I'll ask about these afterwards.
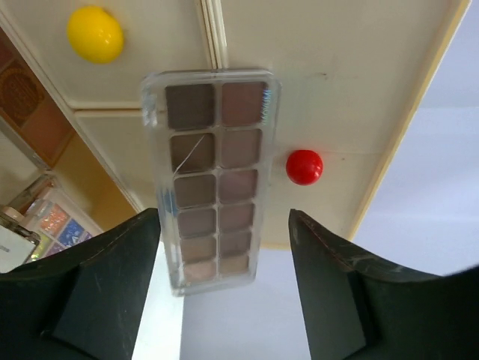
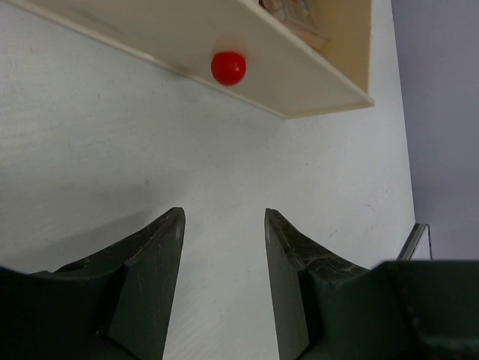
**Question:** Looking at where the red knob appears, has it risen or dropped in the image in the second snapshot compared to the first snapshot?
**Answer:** risen

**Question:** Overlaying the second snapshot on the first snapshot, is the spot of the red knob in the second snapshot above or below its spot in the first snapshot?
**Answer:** above

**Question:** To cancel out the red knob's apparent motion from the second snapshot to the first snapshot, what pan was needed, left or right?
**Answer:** right

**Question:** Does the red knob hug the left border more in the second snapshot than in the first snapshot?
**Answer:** yes

